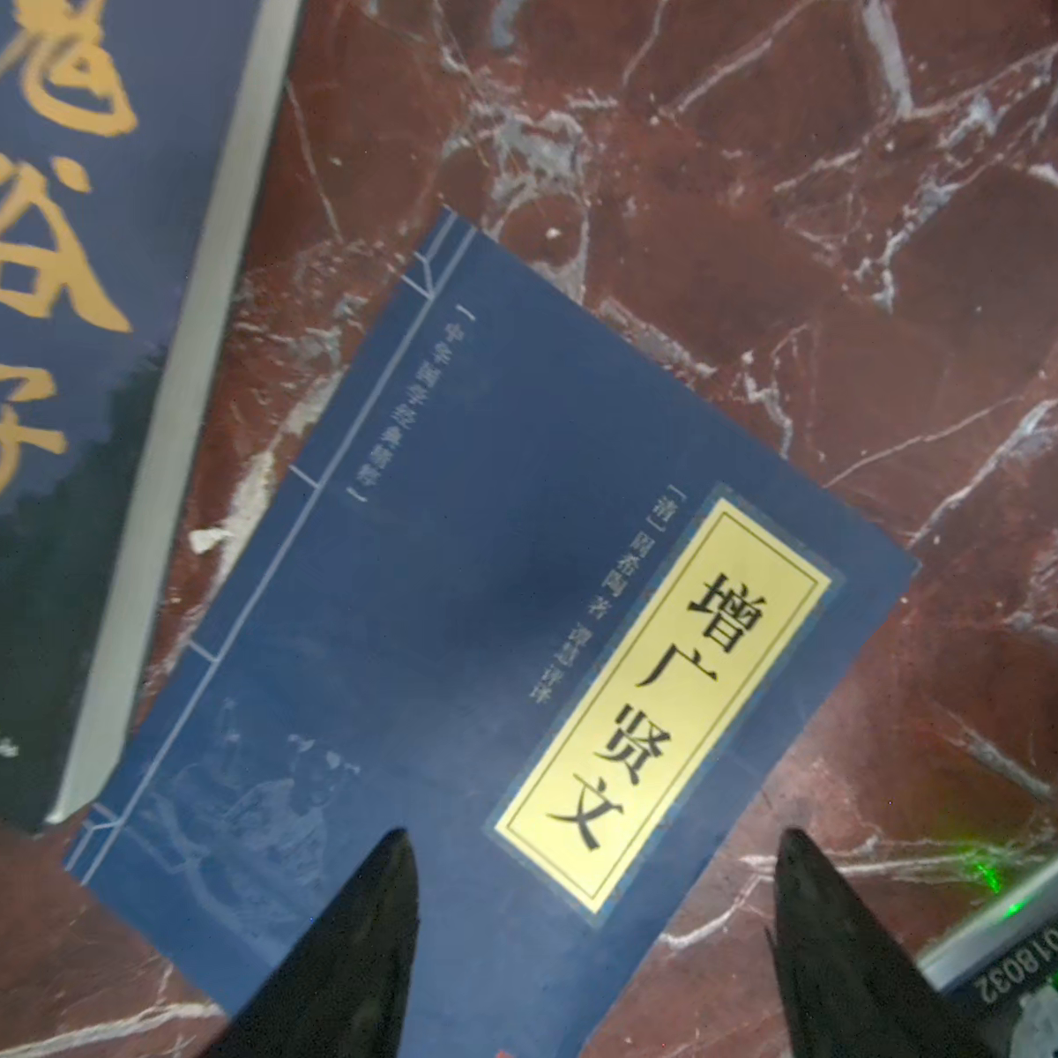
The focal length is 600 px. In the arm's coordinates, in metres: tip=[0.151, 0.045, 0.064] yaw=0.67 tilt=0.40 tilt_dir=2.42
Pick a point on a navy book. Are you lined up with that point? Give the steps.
Navy book: pixel (15, 156)
Spot straight below the gripper: (609, 734)
Offset right in the picture ≈ -0.132 m
Offset up in the picture ≈ 0.122 m
Picture right, in the arm's axes = (cos(yaw), sin(yaw)) = (cos(0.67), sin(0.67)) = (0.784, 0.621)
Picture up, in the arm's axes = (-sin(yaw), cos(yaw)) = (-0.621, 0.784)
Move = offset right * picture right + offset up * picture up = -0.132 * (0.784, 0.621) + 0.122 * (-0.621, 0.784) = (-0.179, 0.014) m
New position = tip + move = (0.151, 0.045) + (-0.179, 0.014) = (-0.028, 0.059) m
Length of the move = sqrt((-0.179)^2 + 0.014^2) = 0.180 m
Lined up (within 0.02 m)? 0.180 >= 0.02, so no
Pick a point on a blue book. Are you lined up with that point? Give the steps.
Blue book: pixel (544, 611)
Spot straight below the gripper: (609, 734)
Offset right in the picture ≈ -0.015 m
Offset up in the picture ≈ 0.027 m
Picture right, in the arm's axes = (cos(yaw), sin(yaw)) = (cos(0.67), sin(0.67)) = (0.784, 0.621)
Picture up, in the arm's axes = (-sin(yaw), cos(yaw)) = (-0.621, 0.784)
Move = offset right * picture right + offset up * picture up = -0.015 * (0.784, 0.621) + 0.027 * (-0.621, 0.784) = (-0.029, 0.012) m
New position = tip + move = (0.151, 0.045) + (-0.029, 0.012) = (0.122, 0.057) m
Length of the move = sqrt((-0.029)^2 + 0.012^2) = 0.031 m
Lined up (within 0.02 m)? 0.031 >= 0.02, so no
